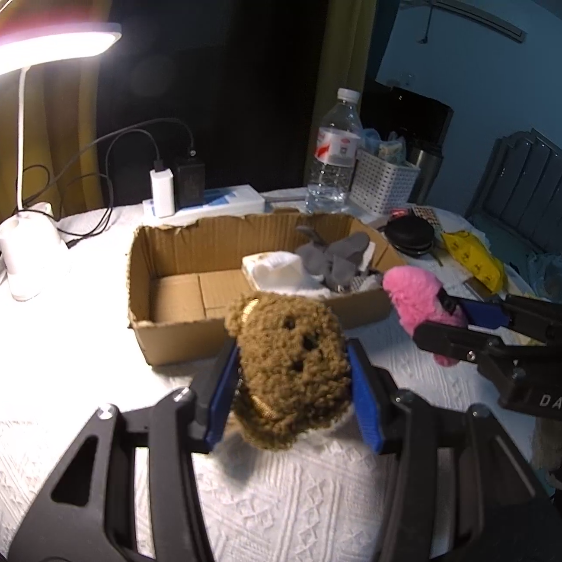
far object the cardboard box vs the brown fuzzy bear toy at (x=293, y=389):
cardboard box
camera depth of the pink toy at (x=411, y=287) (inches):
6
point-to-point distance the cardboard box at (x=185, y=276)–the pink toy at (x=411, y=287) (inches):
9
